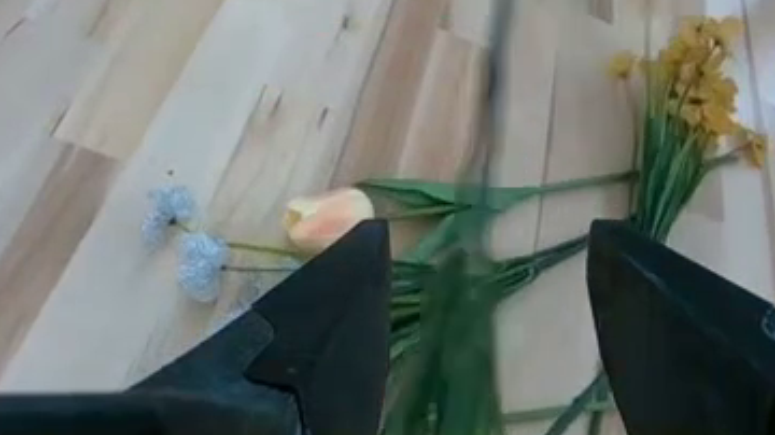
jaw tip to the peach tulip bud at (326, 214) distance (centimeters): 23.6
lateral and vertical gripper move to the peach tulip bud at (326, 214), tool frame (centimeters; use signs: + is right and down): [-5.9, 9.6]
